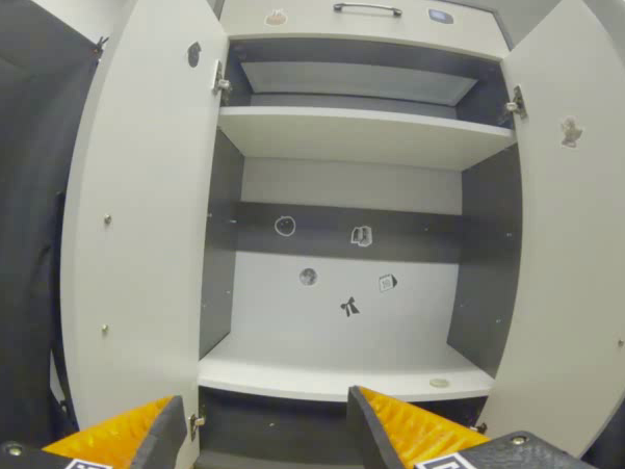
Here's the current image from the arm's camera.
(1) What distance separates the spot at x=368, y=140 from the camera? Tell me briefly.
Solution: The camera is 574 millimeters from the spot at x=368, y=140.
(2) How far is the spot at x=272, y=183 from where the picture was taken? Tell me briefly.
Solution: It's roughly 727 millimeters from the lens.
(3) Figure out whether the spot at x=413, y=207 or the spot at x=244, y=428 is nearer the camera. Tell me briefly.
Solution: The spot at x=244, y=428 is closer.
(4) How much further away from here is the spot at x=238, y=287 than the spot at x=216, y=219? Tell me briefly.
Solution: Around 155 millimeters, I think.
(5) Say whether the spot at x=504, y=345 is located less than 1000 millimeters from the camera that shot this. True or false?
Solution: true
(6) I'd like to know the distance between the spot at x=272, y=183 and the spot at x=504, y=345. Tell me briefly.
Solution: Straight line: 595 millimeters.
